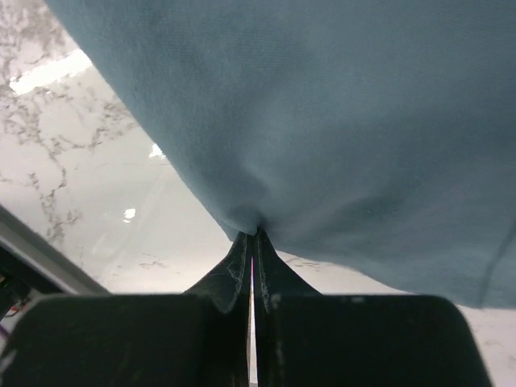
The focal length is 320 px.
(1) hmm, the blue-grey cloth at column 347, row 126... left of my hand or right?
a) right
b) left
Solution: a
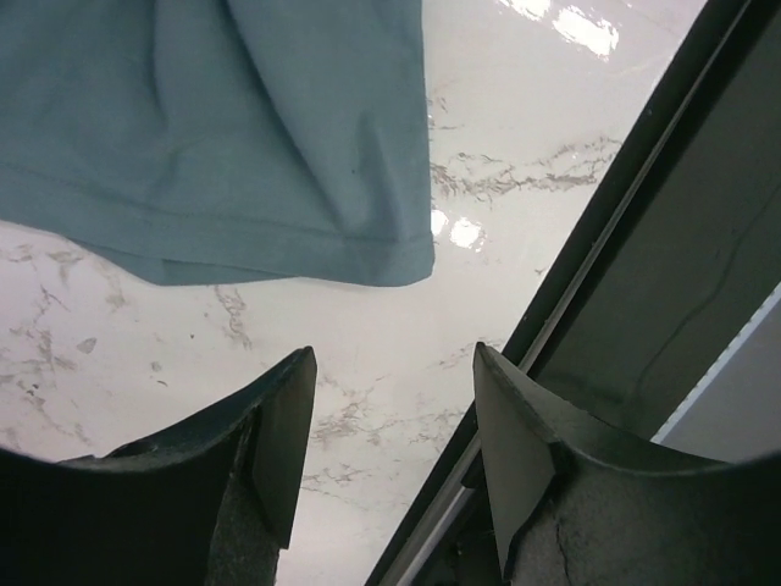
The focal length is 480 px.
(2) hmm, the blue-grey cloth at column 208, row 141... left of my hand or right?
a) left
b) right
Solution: a
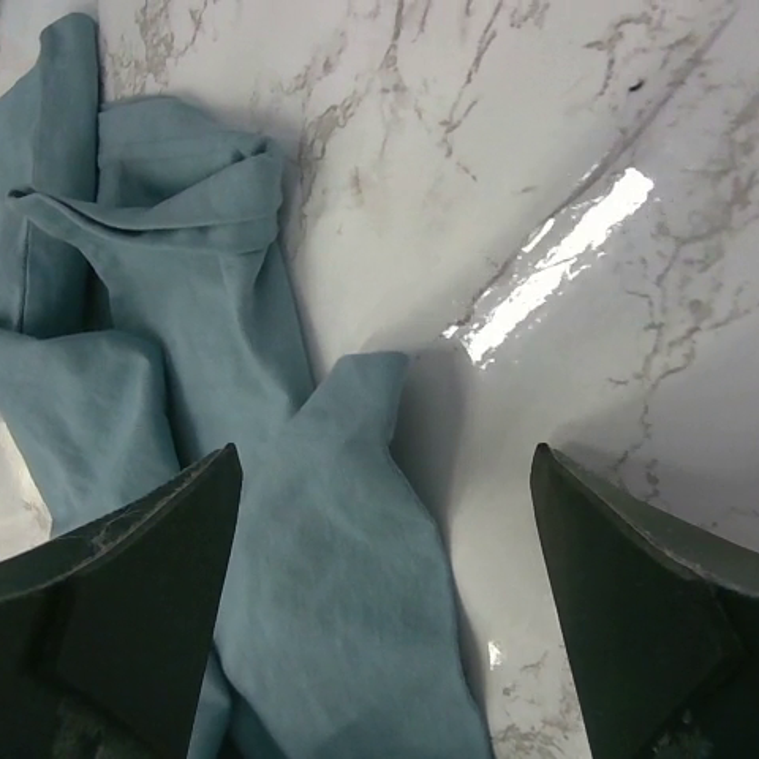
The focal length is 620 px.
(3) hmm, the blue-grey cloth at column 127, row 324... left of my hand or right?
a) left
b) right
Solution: a
